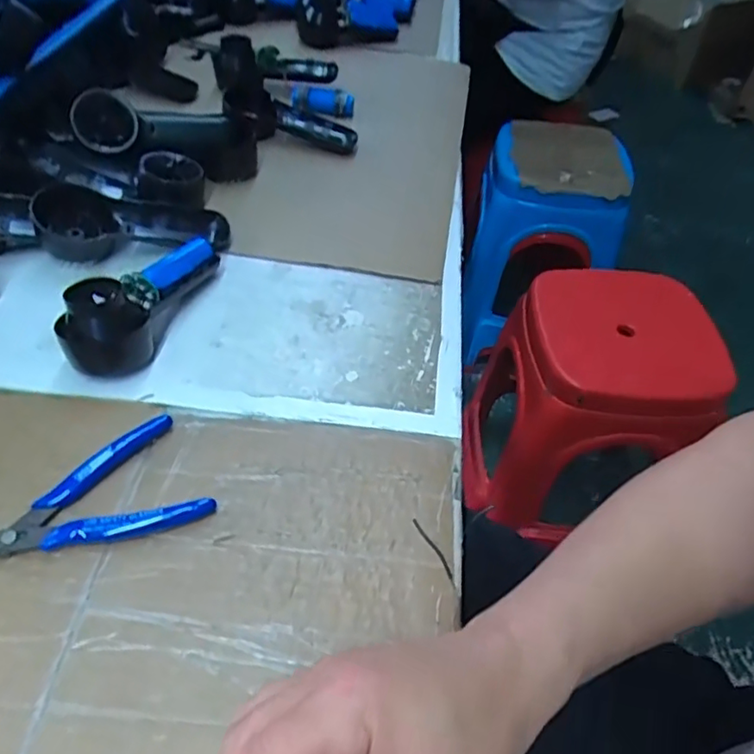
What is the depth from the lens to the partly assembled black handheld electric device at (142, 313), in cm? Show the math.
Opposite edges: (54, 324), (220, 262)
Real size across the view ≈ 13.3 cm
Size in the image = √((220 - 54)² + (324 - 262)²) = 177 px
Focal length ≈ 590 px
Depth = focal length × real size / size in the image = 590 × 13.3 / 177 = 44.3 cm
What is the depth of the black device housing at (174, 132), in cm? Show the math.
Opposite edges: (68, 116), (256, 155)
Real size across the view ≈ 18.5 cm
Size in the image = √((256 - 68)² + (155 - 116)²) = 192 px
Depth = focal length × real size / size in the image = 590 × 18.5 / 192 = 56.8 cm
